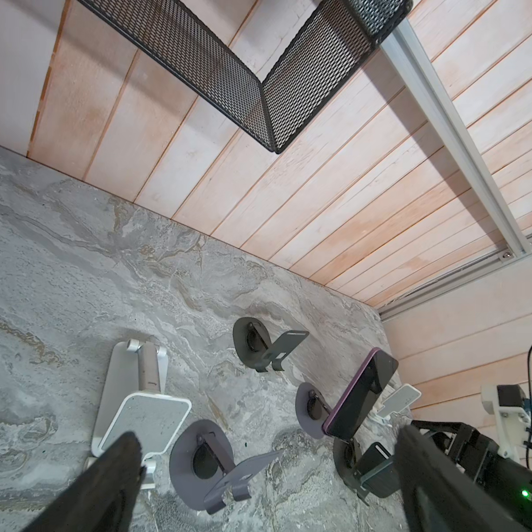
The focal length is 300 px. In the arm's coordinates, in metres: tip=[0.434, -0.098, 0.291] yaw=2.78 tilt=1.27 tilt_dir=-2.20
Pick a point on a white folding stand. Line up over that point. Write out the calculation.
White folding stand: pixel (135, 408)
Going straight down, the gripper lands at: (52, 513)
Offset right in the image ≈ 0.023 m
Offset up in the image ≈ 0.067 m
Image right, in the arm's axes = (cos(yaw), sin(yaw)) = (cos(2.78), sin(2.78)) = (-0.935, 0.354)
Image up, in the arm's axes = (-sin(yaw), cos(yaw)) = (-0.354, -0.935)
Move = offset right * image right + offset up * image up = 0.023 * (-0.935, 0.354) + 0.067 * (-0.354, -0.935) = (-0.045, -0.055) m
New position = tip + move = (0.434, -0.098) + (-0.045, -0.055) = (0.389, -0.153) m
Length of the move = sqrt((-0.045)^2 + (-0.055)^2) = 0.071 m
Already lined up (within 0.02 m)? 0.071 >= 0.02, so no
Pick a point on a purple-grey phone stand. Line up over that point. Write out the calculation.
Purple-grey phone stand: pixel (203, 470)
Going straight down, the gripper lands at: (52, 513)
Offset right in the image ≈ 0.140 m
Offset up in the image ≈ 0.043 m
Image right, in the arm's axes = (cos(yaw), sin(yaw)) = (cos(2.78), sin(2.78)) = (-0.935, 0.354)
Image up, in the arm's axes = (-sin(yaw), cos(yaw)) = (-0.354, -0.935)
Move = offset right * image right + offset up * image up = 0.140 * (-0.935, 0.354) + 0.043 * (-0.354, -0.935) = (-0.146, 0.009) m
New position = tip + move = (0.434, -0.098) + (-0.146, 0.009) = (0.288, -0.089) m
Length of the move = sqrt((-0.146)^2 + 0.009^2) = 0.146 m
Already lined up (within 0.02 m)? 0.146 >= 0.02, so no
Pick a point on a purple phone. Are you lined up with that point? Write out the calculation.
Purple phone: pixel (378, 368)
Going straight down, the gripper lands at: (52, 513)
Offset right in the image ≈ 0.348 m
Offset up in the image ≈ 0.172 m
Image right, in the arm's axes = (cos(yaw), sin(yaw)) = (cos(2.78), sin(2.78)) = (-0.935, 0.354)
Image up, in the arm's axes = (-sin(yaw), cos(yaw)) = (-0.354, -0.935)
Move = offset right * image right + offset up * image up = 0.348 * (-0.935, 0.354) + 0.172 * (-0.354, -0.935) = (-0.386, -0.038) m
New position = tip + move = (0.434, -0.098) + (-0.386, -0.038) = (0.048, -0.136) m
Length of the move = sqrt((-0.386)^2 + (-0.038)^2) = 0.388 m
Lined up (within 0.02 m)? 0.388 >= 0.02, so no
